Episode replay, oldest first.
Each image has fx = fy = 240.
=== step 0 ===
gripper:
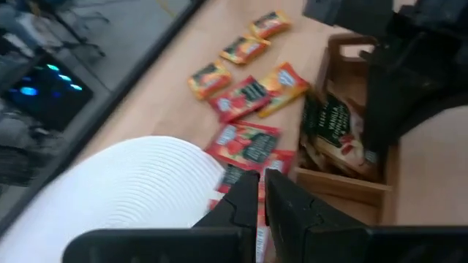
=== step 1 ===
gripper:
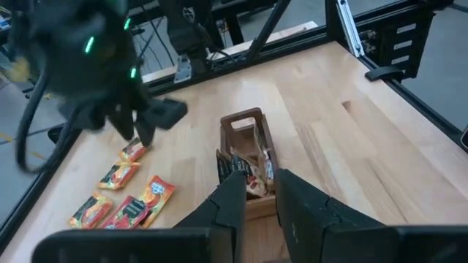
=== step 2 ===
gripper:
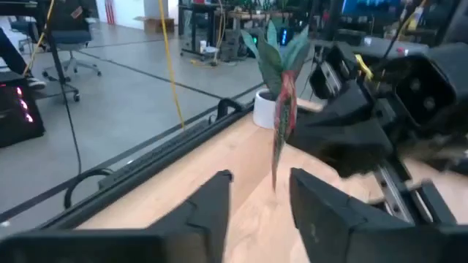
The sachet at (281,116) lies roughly 5.5 cm from the fingertips.
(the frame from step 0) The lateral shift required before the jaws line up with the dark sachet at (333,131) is 6.8 cm right.
